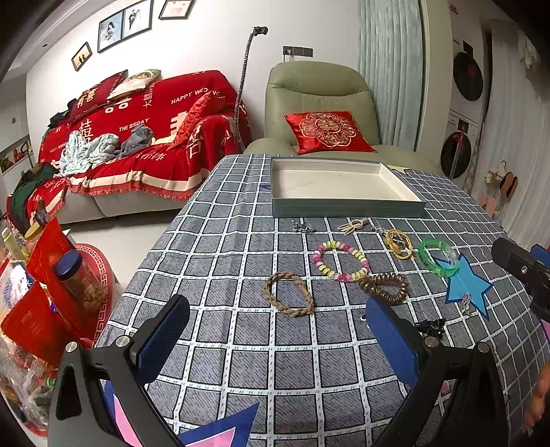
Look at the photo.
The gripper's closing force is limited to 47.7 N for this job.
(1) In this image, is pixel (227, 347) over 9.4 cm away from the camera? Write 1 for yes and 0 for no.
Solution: 1
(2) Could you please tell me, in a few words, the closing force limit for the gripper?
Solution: 47.7 N
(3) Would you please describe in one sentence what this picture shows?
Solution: A room with a checked tablecloth holding bracelets, hair ties and a shallow box, with an armchair and a sofa draped in red fabric behind it, and dark gripper fingers in the foreground.
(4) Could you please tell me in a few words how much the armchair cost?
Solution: Can't tell from the photo.
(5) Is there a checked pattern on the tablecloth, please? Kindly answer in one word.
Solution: Yes
